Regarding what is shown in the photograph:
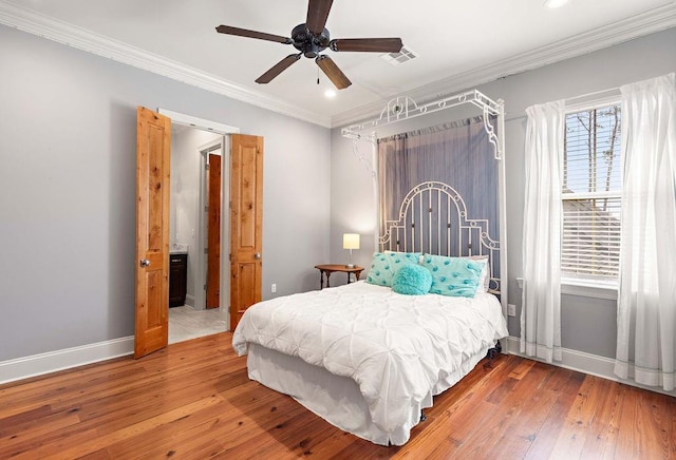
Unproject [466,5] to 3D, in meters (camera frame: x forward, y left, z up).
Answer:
(2.60, -0.99, 1.74)

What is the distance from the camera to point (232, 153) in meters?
4.13

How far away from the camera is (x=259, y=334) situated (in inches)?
103

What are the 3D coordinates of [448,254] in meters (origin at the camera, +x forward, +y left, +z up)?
(3.83, -1.26, -0.28)

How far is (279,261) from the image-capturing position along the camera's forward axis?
467 cm

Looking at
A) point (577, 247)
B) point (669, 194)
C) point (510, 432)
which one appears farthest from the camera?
point (577, 247)

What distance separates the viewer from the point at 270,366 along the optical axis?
269 centimetres

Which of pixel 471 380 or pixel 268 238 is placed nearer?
pixel 471 380

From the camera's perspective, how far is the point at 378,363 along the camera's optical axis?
1.91 metres

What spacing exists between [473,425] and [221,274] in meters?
3.29

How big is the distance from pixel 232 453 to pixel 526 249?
294 centimetres

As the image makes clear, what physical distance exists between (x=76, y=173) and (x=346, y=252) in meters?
3.34

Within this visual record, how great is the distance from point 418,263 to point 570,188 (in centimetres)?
158

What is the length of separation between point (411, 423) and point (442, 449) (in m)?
0.21

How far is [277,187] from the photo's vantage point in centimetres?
464

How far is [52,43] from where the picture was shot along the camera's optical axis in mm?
2914

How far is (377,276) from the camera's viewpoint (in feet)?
12.3

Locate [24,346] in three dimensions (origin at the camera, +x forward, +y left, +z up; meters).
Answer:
(2.81, 2.61, -0.97)

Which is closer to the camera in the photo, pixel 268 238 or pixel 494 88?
pixel 494 88

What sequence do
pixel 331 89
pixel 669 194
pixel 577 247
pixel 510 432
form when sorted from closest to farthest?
pixel 510 432
pixel 669 194
pixel 577 247
pixel 331 89

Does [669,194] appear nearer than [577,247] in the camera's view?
Yes

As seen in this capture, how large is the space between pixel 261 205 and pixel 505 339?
3.16m

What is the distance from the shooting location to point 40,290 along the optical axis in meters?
2.87
